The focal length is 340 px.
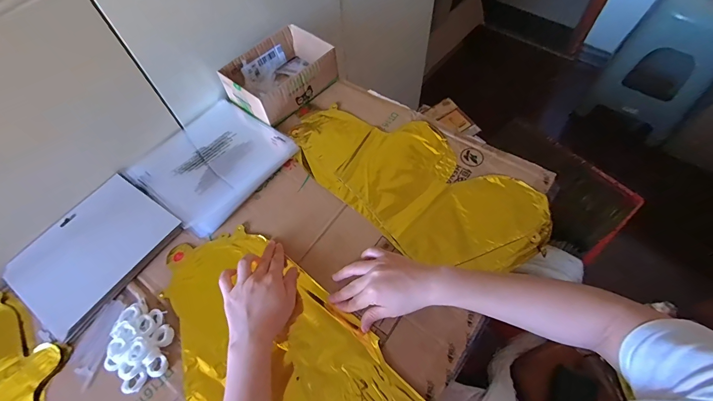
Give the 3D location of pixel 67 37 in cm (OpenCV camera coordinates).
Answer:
(-45.1, -25.3, 53.1)

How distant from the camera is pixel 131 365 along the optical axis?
0.42 meters

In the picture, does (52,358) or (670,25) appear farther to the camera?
(670,25)

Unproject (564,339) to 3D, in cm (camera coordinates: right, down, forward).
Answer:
(23.8, 15.8, 38.8)

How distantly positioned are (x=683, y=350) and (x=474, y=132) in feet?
2.92

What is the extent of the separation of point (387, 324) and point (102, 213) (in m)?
0.48

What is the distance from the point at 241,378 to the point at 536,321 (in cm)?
33.4

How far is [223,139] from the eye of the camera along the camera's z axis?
607 millimetres

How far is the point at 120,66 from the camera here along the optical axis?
1.896ft

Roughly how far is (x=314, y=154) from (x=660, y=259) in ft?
5.09

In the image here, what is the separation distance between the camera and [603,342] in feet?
1.22

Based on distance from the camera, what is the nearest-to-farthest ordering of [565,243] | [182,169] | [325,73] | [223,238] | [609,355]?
[609,355], [223,238], [182,169], [325,73], [565,243]

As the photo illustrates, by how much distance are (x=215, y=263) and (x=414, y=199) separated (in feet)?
1.03

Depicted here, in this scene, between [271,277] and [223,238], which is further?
[223,238]

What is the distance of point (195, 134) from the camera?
2.131ft

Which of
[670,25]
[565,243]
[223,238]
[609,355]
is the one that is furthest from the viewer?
[670,25]

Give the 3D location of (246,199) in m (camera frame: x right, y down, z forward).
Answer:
(-0.179, -0.002, 0.554)

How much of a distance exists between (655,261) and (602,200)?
0.84 meters

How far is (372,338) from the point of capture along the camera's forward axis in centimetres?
43.8

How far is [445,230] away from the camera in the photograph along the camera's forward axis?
51.0cm

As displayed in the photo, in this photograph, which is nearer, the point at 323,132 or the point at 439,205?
the point at 439,205

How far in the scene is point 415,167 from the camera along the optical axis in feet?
1.86

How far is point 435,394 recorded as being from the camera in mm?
409
